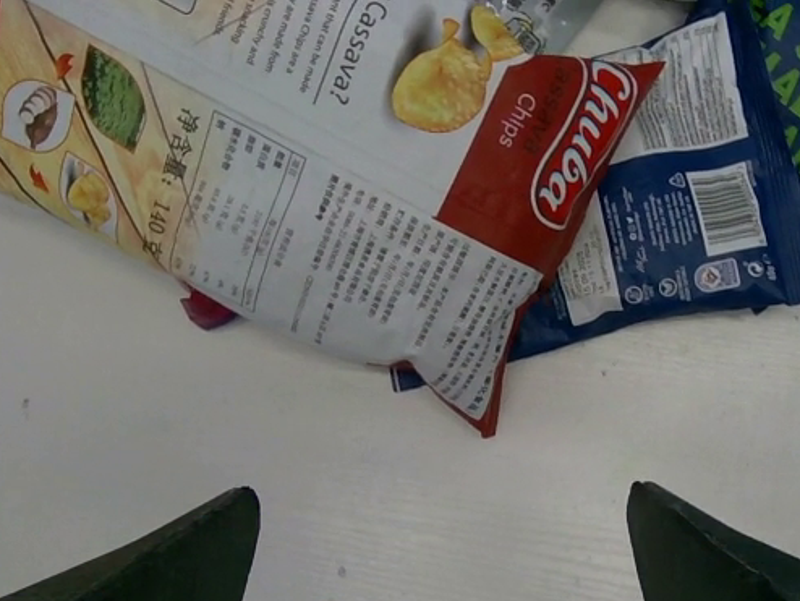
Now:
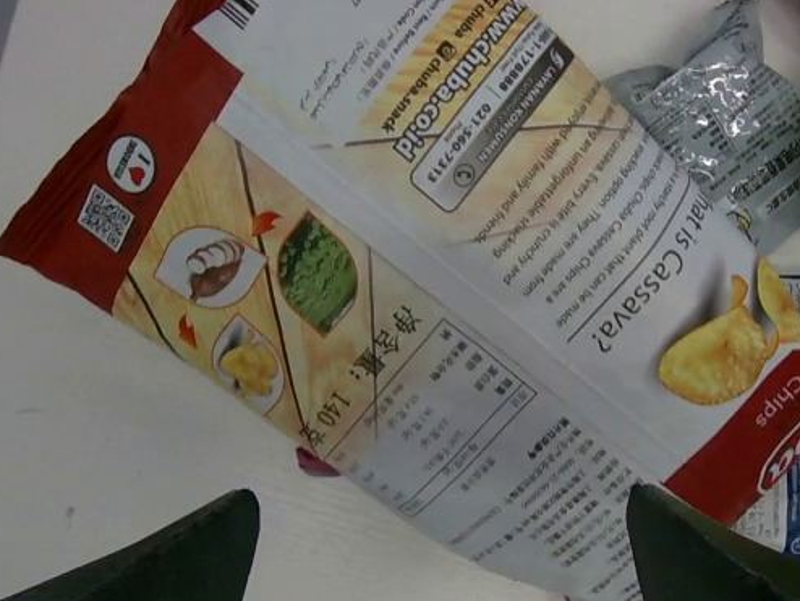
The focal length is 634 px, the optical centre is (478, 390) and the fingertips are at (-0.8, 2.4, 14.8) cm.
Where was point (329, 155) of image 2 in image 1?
out of view
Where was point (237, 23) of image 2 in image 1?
out of view
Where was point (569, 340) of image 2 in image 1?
[314, 102]
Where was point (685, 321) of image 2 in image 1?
[400, 58]
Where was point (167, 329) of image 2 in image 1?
[24, 182]
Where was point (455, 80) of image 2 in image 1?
out of view
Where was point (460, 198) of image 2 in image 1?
out of view
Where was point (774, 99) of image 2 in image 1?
out of view
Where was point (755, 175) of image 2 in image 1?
out of view
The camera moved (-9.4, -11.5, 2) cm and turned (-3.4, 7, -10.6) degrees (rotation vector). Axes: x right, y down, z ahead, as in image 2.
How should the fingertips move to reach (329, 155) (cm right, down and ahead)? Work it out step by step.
In image 1: out of view, so can't triangulate
Depth ~ 17.8 cm
Right of the camera = (x - centre x) * depth / focal length = (329 - 478) * 17.8 / 634 = -4.2 cm
Down from the camera = (y - centre y) * depth / focal length = (155 - 390) * 17.8 / 634 = -6.6 cm
From the fingertips = (right, down, depth) - fingertips = (-4.2, -6.6, 17.8) - (-0.8, 2.4, 14.8) = (-3.4, -9.0, 3.0) cm
Would the fingertips close on that exact spot? no
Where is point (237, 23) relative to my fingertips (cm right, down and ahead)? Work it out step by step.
In image 1: out of view, so can't triangulate
Depth ~ 17.0 cm
Right of the camera ~ -6.6 cm
Down from the camera ~ -10.0 cm
From the fingertips = (right, down, depth) - fingertips = (-6.6, -10.0, 17.0) - (-0.8, 2.4, 14.8) = (-5.8, -12.4, 2.2) cm
Would the fingertips close on that exact spot? no
